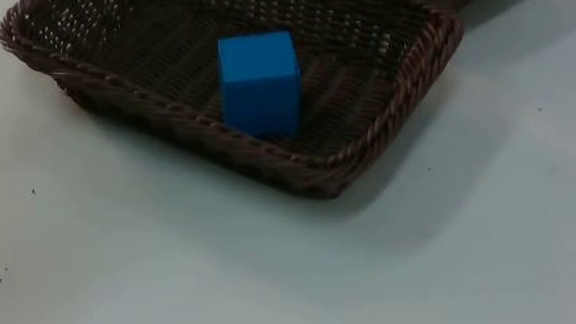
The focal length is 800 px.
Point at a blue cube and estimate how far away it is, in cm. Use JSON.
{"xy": [258, 64], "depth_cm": 53.5}
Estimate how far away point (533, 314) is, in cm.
46.9
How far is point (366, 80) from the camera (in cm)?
59.7
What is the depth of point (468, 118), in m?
0.583
